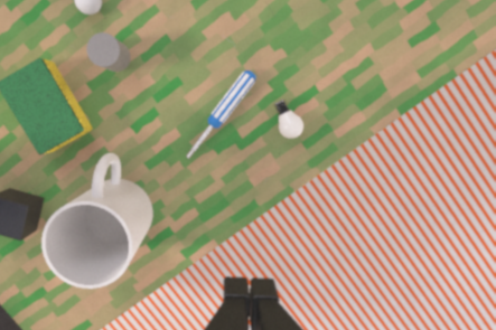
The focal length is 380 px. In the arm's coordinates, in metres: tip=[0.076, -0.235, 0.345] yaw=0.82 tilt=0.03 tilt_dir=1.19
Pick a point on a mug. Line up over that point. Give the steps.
Mug: at (96, 234)
Going straight down, the gripper lands at: (227, 177)
Offset right in the image ≈ -0.151 m
Offset up in the image ≈ -0.071 m
Image right, in the arm's axes = (cos(yaw), sin(yaw)) = (cos(0.82), sin(0.82)) = (0.682, 0.731)
Image up, in the arm's axes = (-sin(yaw), cos(yaw)) = (-0.731, 0.682)
Move = offset right × image right + offset up × image up = -0.151 × (0.682, 0.731) + (-0.071) × (-0.731, 0.682) = (-0.051, -0.159) m
Target = tip + move = (0.076, -0.235) + (-0.051, -0.159) = (0.025, -0.394) m
Length of the move = √((-0.051)² + (-0.159)²) = 0.167 m
Lined up to begin with (within 0.02 m)? 0.167 ≥ 0.02, so no
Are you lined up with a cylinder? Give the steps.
Cylinder: at (108, 52)
Going straight down, the gripper lands at: (227, 177)
Offset right in the image ≈ -0.122 m
Offset up in the image ≈ 0.129 m
Image right, in the arm's axes = (cos(yaw), sin(yaw)) = (cos(0.82), sin(0.82)) = (0.682, 0.731)
Image up, in the arm's axes = (-sin(yaw), cos(yaw)) = (-0.731, 0.682)
Move = offset right × image right + offset up × image up = -0.122 × (0.682, 0.731) + 0.129 × (-0.731, 0.682) = (-0.178, -0.001) m
Target = tip + move = (0.076, -0.235) + (-0.178, -0.001) = (-0.102, -0.236) m
Length of the move = √((-0.178)² + (-0.001)²) = 0.178 m
Lined up (within 0.02 m)? 0.178 ≥ 0.02, so no
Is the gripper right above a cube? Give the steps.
Cube: at (13, 214)
Going straight down, the gripper lands at: (227, 177)
Offset right in the image ≈ -0.228 m
Offset up in the image ≈ -0.039 m
Image right, in the arm's axes = (cos(yaw), sin(yaw)) = (cos(0.82), sin(0.82)) = (0.682, 0.731)
Image up, in the arm's axes = (-sin(yaw), cos(yaw)) = (-0.731, 0.682)
Move = offset right × image right + offset up × image up = -0.228 × (0.682, 0.731) + (-0.039) × (-0.731, 0.682) = (-0.127, -0.193) m
Target = tip + move = (0.076, -0.235) + (-0.127, -0.193) = (-0.051, -0.428) m
Length of the move = √((-0.127)² + (-0.193)²) = 0.231 m
Lined up (within 0.02 m)? 0.231 ≥ 0.02, so no
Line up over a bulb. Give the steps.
Bulb: at (288, 121)
Going straight down, the gripper lands at: (227, 177)
Offset right in the image ≈ 0.062 m
Offset up in the image ≈ 0.066 m
Image right, in the arm's axes = (cos(yaw), sin(yaw)) = (cos(0.82), sin(0.82)) = (0.682, 0.731)
Image up, in the arm's axes = (-sin(yaw), cos(yaw)) = (-0.731, 0.682)
Move = offset right × image right + offset up × image up = 0.062 × (0.682, 0.731) + 0.066 × (-0.731, 0.682) = (-0.006, 0.090) m
Target = tip + move = (0.076, -0.235) + (-0.006, 0.090) = (0.070, -0.145) m
Length of the move = √((-0.006)² + 0.090²) = 0.090 m
Lined up to begin with (within 0.02 m)? 0.090 ≥ 0.02, so no
